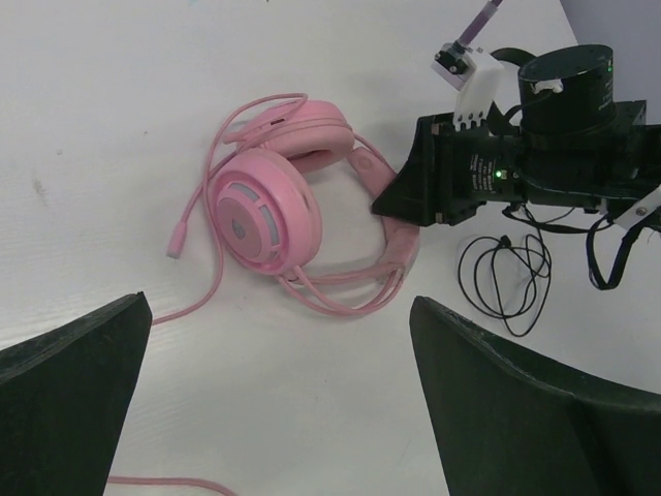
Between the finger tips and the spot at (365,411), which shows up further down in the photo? the spot at (365,411)
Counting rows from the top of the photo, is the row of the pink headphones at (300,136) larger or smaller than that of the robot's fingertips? smaller
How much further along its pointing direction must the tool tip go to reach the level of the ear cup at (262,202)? 15.7cm
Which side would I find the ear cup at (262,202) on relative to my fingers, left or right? left
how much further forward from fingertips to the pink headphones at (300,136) 21.9cm
